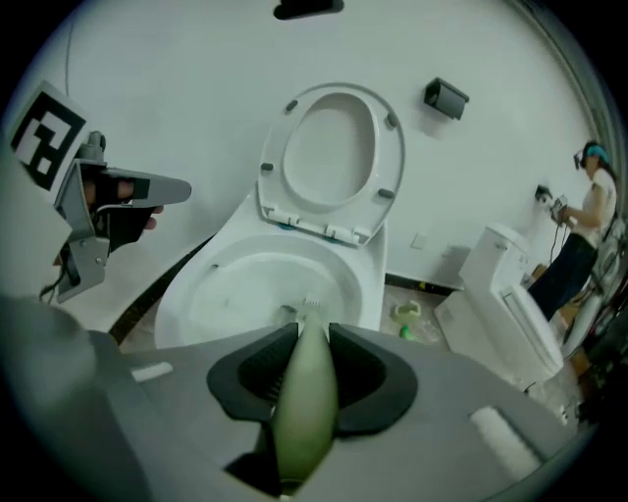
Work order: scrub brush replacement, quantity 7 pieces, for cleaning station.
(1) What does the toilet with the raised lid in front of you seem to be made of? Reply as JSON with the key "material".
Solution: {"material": "ceramic"}
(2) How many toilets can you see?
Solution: You can see two toilets.
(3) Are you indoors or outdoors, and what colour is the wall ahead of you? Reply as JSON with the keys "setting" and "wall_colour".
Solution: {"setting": "indoors", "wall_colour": "white"}
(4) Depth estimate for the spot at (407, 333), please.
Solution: Approx. 600 mm
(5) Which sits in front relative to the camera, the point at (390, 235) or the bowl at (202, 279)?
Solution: The bowl at (202, 279)
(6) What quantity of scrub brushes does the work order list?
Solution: 7 pieces
